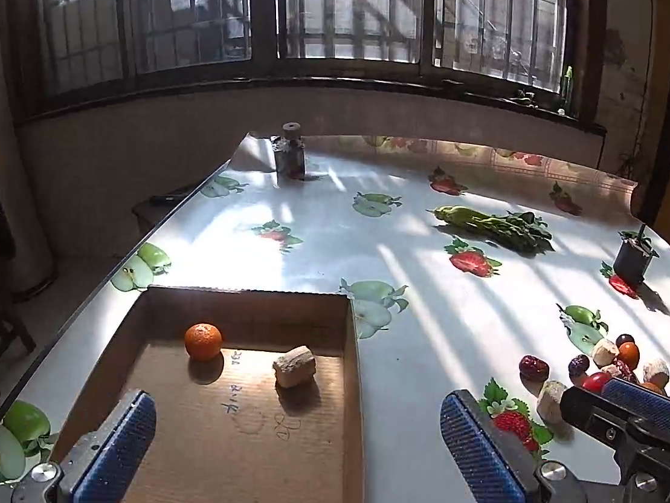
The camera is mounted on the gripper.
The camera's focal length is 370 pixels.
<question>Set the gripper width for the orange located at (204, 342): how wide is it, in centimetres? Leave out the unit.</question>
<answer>3</answer>
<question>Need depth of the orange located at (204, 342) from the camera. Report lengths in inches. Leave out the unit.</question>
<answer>12</answer>
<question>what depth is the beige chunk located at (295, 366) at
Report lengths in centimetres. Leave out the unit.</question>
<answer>29</answer>
